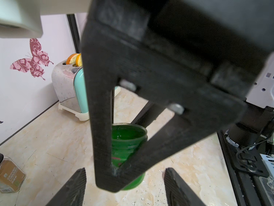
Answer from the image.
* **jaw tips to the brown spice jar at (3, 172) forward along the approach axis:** 122 mm
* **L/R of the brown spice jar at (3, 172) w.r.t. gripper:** left
